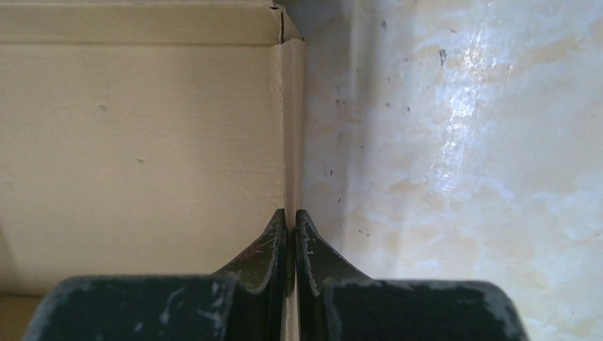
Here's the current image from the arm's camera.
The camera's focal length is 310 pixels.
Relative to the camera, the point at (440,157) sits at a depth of 16 centimeters.
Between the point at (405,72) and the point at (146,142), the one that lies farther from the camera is the point at (146,142).
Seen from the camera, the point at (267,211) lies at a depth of 19 centimeters.
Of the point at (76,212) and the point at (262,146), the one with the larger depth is the point at (76,212).
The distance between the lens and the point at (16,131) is 19 centimeters.
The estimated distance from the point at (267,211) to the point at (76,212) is 13 centimeters.
